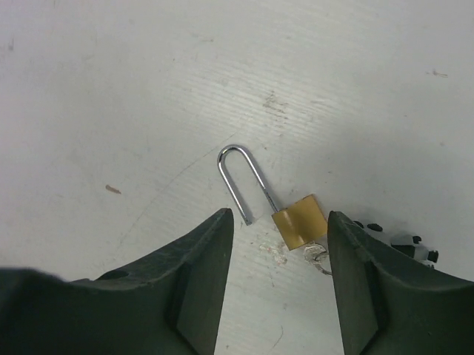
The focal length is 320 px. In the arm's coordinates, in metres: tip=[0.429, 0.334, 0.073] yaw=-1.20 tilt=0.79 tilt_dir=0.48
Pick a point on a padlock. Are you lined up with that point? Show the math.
Padlock: at (300, 221)
Where the gripper would land if it went straight down: (292, 196)
Gap right in the image ≈ 0.006 m
Gap up in the image ≈ -0.014 m
Image right, in the arm's axes = (cos(yaw), sin(yaw)) = (cos(-1.20), sin(-1.20)) = (0.362, -0.932)
Image up, in the arm's axes = (-sin(yaw), cos(yaw)) = (0.932, 0.362)
Move = gap right × image right + gap up × image up = 0.006 × (0.362, -0.932) + (-0.014) × (0.932, 0.362) = (-0.011, -0.011) m
Target = tip + move = (0.429, 0.334) + (-0.011, -0.011) = (0.418, 0.323) m
Distance to move = √((-0.011)² + (-0.011)²) = 0.016 m
Lined up (within 0.02 m)? 0.016 < 0.02, so yes
